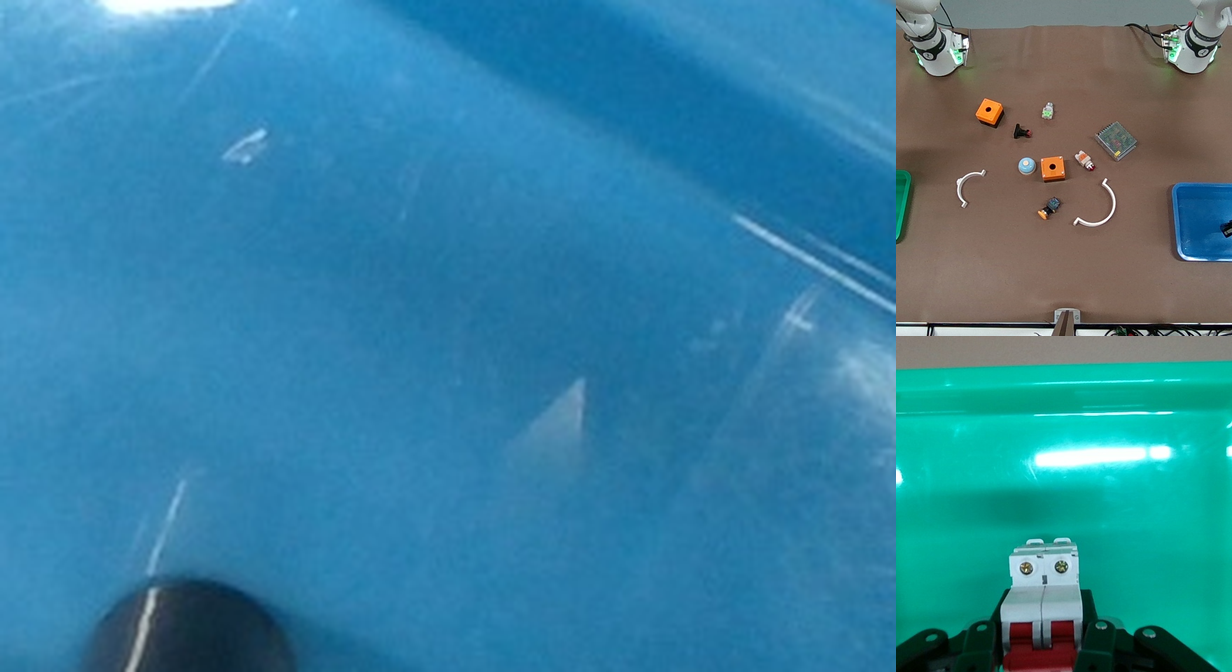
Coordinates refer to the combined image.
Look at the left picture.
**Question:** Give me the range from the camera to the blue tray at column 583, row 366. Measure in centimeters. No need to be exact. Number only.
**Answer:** 17

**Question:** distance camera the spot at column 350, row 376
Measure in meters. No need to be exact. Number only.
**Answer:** 0.17

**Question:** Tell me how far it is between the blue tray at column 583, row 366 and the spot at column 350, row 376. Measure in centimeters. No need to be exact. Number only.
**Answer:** 3

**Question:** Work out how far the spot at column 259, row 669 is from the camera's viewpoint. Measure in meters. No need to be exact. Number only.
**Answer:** 0.16

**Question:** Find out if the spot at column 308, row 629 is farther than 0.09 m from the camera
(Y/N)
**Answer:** Y

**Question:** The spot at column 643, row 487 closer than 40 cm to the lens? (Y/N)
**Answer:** Y

